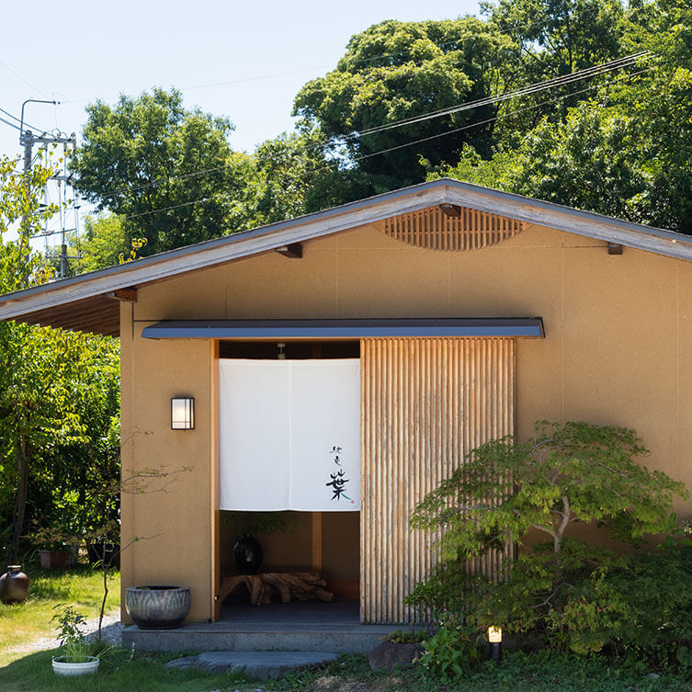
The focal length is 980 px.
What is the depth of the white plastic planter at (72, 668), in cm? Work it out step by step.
Edge pixels: (52, 667), (99, 667)
Real size ≈ 33.7 cm
Size in the image = 99 − 52 = 47 px
Depth = focal length × real size ÷ size in the image = 980 × 33.7 ÷ 47 = 702.7 cm
